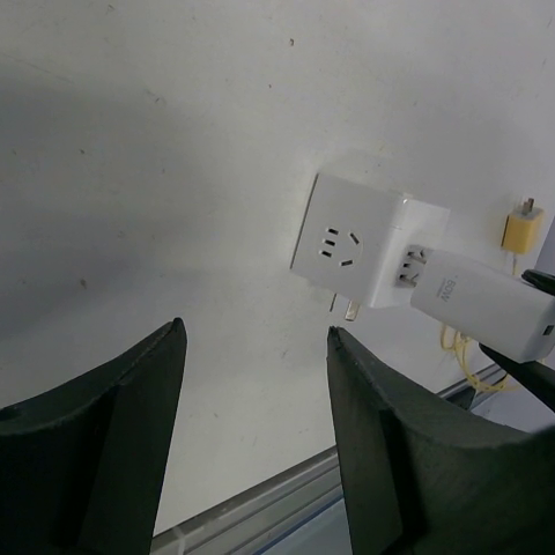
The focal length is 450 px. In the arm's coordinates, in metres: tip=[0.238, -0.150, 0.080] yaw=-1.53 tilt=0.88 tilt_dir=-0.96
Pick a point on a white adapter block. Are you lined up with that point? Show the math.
White adapter block: at (361, 230)
Where the gripper would land if lowered straight down: (141, 269)
Offset right in the picture: about 0.102 m
Offset up in the picture: about 0.003 m
Picture right, in the arm's axes = (cos(yaw), sin(yaw)) = (cos(-1.53), sin(-1.53)) = (0.041, -0.999)
Picture up, in the arm's axes = (-sin(yaw), cos(yaw)) = (0.999, 0.041)
Move = offset right * picture right + offset up * picture up = 0.102 * (0.041, -0.999) + 0.003 * (0.999, 0.041) = (0.007, -0.102) m
Target = tip + move = (0.238, -0.150) + (0.007, -0.102) = (0.245, -0.252) m
Distance to move = sqrt(0.007^2 + (-0.102)^2) = 0.102 m
Lined up (within 0.02 m)? 0.102 >= 0.02, so no
